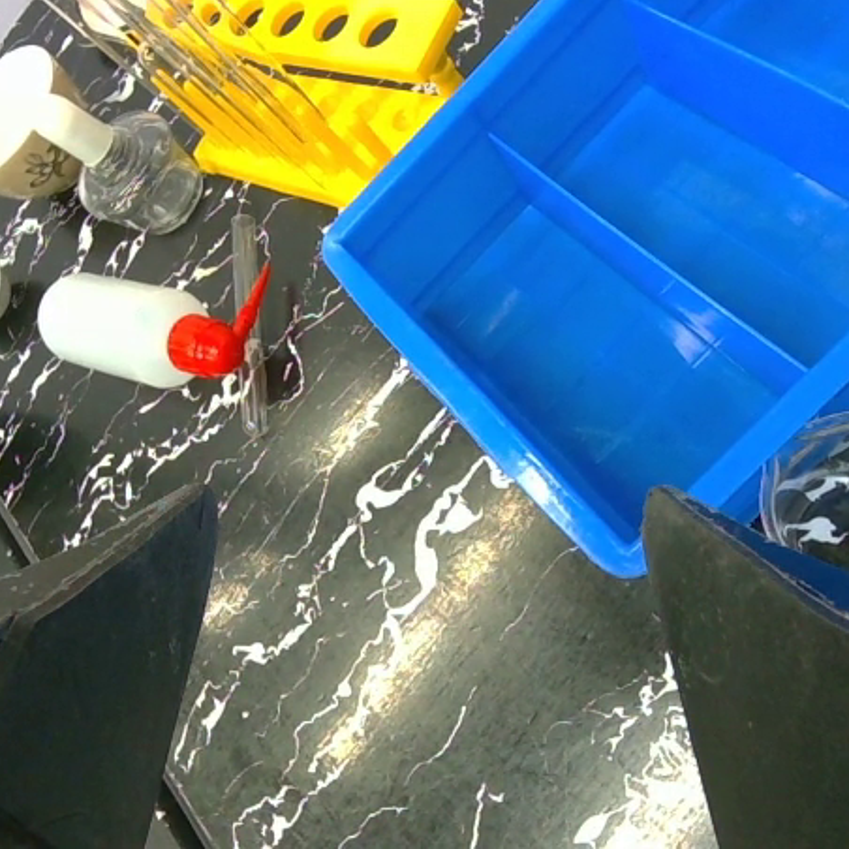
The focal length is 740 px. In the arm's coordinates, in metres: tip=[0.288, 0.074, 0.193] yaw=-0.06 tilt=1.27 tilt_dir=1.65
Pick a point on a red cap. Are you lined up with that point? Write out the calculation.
Red cap: pixel (205, 346)
Spot straight below the gripper: (618, 597)
Gap right in the image ~ -0.203 m
Gap up in the image ~ 0.141 m
Image right, in the arm's axes = (cos(yaw), sin(yaw)) = (cos(-0.06), sin(-0.06)) = (0.998, -0.060)
Image up, in the arm's axes = (-sin(yaw), cos(yaw)) = (0.060, 0.998)
Move = gap right * image right + gap up * image up = -0.203 * (0.998, -0.060) + 0.141 * (0.060, 0.998) = (-0.194, 0.153) m
Goal = tip + move = (0.288, 0.074) + (-0.194, 0.153) = (0.094, 0.227) m
Length of the move = sqrt((-0.194)**2 + 0.153**2) = 0.247 m
Lined up (within 0.02 m)? 0.247 >= 0.02, so no
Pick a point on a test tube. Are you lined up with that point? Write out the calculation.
Test tube: pixel (246, 267)
Spot straight below the gripper: (618, 597)
Gap right in the image ~ -0.203 m
Gap up in the image ~ 0.205 m
Image right, in the arm's axes = (cos(yaw), sin(yaw)) = (cos(-0.06), sin(-0.06)) = (0.998, -0.060)
Image up, in the arm's axes = (-sin(yaw), cos(yaw)) = (0.060, 0.998)
Move = gap right * image right + gap up * image up = -0.203 * (0.998, -0.060) + 0.205 * (0.060, 0.998) = (-0.190, 0.217) m
Goal = tip + move = (0.288, 0.074) + (-0.190, 0.217) = (0.098, 0.291) m
Length of the move = sqrt((-0.190)**2 + 0.217**2) = 0.288 m
Lined up (within 0.02 m)? 0.288 >= 0.02, so no
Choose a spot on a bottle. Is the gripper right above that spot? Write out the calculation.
Bottle: pixel (141, 183)
Spot straight below the gripper: (618, 597)
Gap right in the image ~ -0.265 m
Gap up in the image ~ 0.266 m
Image right, in the arm's axes = (cos(yaw), sin(yaw)) = (cos(-0.06), sin(-0.06)) = (0.998, -0.060)
Image up, in the arm's axes = (-sin(yaw), cos(yaw)) = (0.060, 0.998)
Move = gap right * image right + gap up * image up = -0.265 * (0.998, -0.060) + 0.266 * (0.060, 0.998) = (-0.249, 0.281) m
Goal = tip + move = (0.288, 0.074) + (-0.249, 0.281) = (0.039, 0.355) m
Length of the move = sqrt((-0.249)**2 + 0.281**2) = 0.375 m
Lined up (within 0.02 m)? 0.375 >= 0.02, so no
